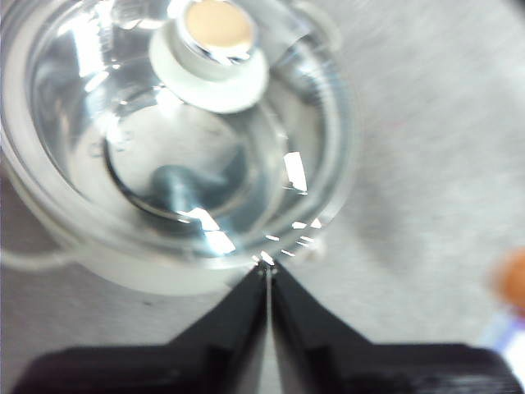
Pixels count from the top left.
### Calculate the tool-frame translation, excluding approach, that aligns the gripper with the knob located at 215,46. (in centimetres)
left: 2.9 centimetres and up: 7.7 centimetres

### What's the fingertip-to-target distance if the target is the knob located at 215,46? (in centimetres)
13.7 centimetres

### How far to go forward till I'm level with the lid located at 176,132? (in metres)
0.258 metres

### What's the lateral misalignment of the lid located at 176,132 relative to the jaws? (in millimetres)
left: 91 millimetres

